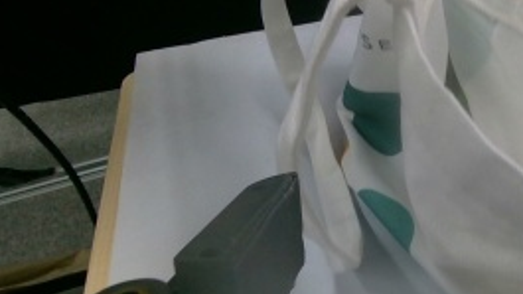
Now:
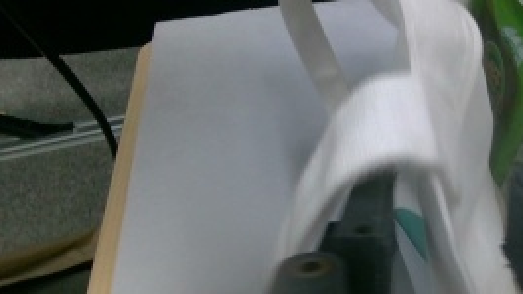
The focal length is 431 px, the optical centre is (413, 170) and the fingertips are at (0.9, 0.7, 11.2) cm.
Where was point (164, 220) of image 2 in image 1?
[154, 221]
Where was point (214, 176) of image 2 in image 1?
[198, 180]
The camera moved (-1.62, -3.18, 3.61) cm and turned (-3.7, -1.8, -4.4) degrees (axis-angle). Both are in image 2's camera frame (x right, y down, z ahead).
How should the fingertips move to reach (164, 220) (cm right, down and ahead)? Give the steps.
In image 1: (154, 221)
Lens distortion: small
Without the rotation = (154, 221) rotated by (3.7, 1.8, 4.4) degrees = (171, 173)
Shift in y = 173 - 220 = -47 px
Pixels from centre = 173 - 170 = 3 px
Depth = (focal length × move down - pixels from centre × move ahead) / shift = (431 × (-3.18) - 3 × 3.61) / (-47) = (-1370.58 - 10.83) / (-47) = -1381.41 / (-47) = 29.4 cm
Right of the camera ≈ -17.2 cm
Down from the camera ≈ 3.4 cm
From the fingertips = (right, down, depth) - fingertips = (-17.2, 3.4, 29.4) - (0.9, 0.7, 11.2) = (-18.1, 2.7, 18.2) cm
Is that point where the fingertips would close? no
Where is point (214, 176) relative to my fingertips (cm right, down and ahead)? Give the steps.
In image 1: (198, 180)
Lens distortion: small
Without the rotation = (198, 180) rotated by (3.7, 1.8, 4.4) degrees = (215, 136)
Shift in y = 136 - 176 = -40 px
Pixels from centre = 136 - 170 = -34 px
Depth = (focal length × move down - pixels from centre × move ahead) / shift = (431 × (-3.18) - (-34) × 3.61) / (-40) = (-1370.58 - (-122.74)) / (-40) = -1247.84 / (-40) = 31.2 cm
Right of the camera ≈ -14.6 cm
Down from the camera ≈ 0.4 cm
From the fingertips = (right, down, depth) - fingertips = (-14.6, 0.4, 31.2) - (0.9, 0.7, 11.2) = (-15.5, -0.3, 20.0) cm
Is that point where the fingertips would close? no
